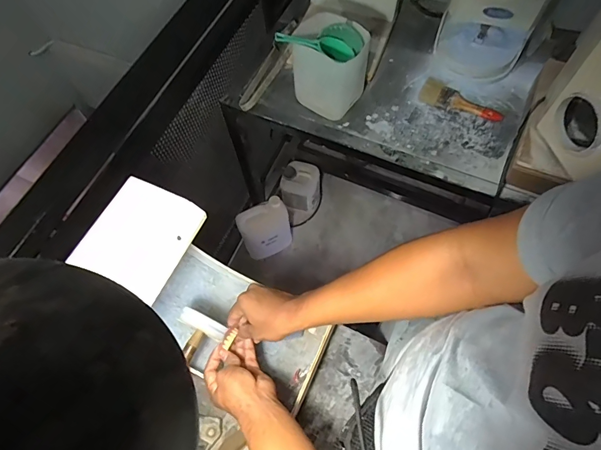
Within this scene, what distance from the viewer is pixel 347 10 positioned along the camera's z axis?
1.04m

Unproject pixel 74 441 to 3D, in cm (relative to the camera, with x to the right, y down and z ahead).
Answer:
(-7.7, 7.4, 13.3)

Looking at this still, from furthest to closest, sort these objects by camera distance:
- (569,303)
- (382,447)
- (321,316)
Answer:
(321,316) → (382,447) → (569,303)

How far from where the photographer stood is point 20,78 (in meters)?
2.07

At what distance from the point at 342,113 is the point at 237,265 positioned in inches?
33.07

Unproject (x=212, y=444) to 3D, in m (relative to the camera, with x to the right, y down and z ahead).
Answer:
(-0.144, 0.360, 0.638)

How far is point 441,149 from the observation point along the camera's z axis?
89.1 centimetres

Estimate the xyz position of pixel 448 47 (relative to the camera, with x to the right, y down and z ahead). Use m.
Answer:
(0.372, -0.447, 0.981)

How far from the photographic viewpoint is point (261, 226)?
1357mm

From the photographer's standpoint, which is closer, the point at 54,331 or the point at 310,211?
the point at 54,331

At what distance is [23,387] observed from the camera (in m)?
0.13

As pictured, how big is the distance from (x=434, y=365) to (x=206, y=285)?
0.50 metres

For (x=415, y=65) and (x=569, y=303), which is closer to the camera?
(x=569, y=303)

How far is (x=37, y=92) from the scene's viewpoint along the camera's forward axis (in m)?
2.16

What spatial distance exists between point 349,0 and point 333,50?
246 millimetres

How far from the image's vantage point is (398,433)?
0.39 meters

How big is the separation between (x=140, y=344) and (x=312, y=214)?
1.42 meters

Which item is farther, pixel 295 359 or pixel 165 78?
pixel 165 78

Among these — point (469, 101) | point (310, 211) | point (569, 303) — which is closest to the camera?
point (569, 303)

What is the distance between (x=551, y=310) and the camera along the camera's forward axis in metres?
0.27

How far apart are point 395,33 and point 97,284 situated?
42.83 inches

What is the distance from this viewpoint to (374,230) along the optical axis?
1.54m

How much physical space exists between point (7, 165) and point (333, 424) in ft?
7.40
